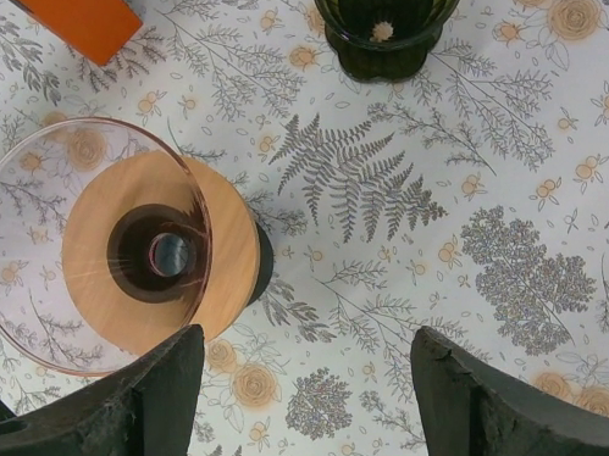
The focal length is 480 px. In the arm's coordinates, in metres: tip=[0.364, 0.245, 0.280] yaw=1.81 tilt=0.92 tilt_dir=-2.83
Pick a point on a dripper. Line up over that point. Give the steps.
Dripper: at (106, 243)
Going straight down, the gripper lands at: (336, 311)
Error right in the image ≈ -0.127 m
Error up in the image ≈ 0.044 m
Image right, in the arm's axes = (cos(yaw), sin(yaw)) = (cos(1.81), sin(1.81)) = (-0.237, 0.972)
Image up, in the arm's axes = (-sin(yaw), cos(yaw)) = (-0.972, -0.237)
Move = error right · image right + error up · image up = -0.127 · (-0.237, 0.972) + 0.044 · (-0.972, -0.237) = (-0.013, -0.134) m
New position = tip + move = (0.364, 0.245) + (-0.013, -0.134) = (0.351, 0.111) m
Length of the move = √((-0.013)² + (-0.134)²) = 0.135 m
Lined up already (within 0.02 m)? 0.135 ≥ 0.02, so no
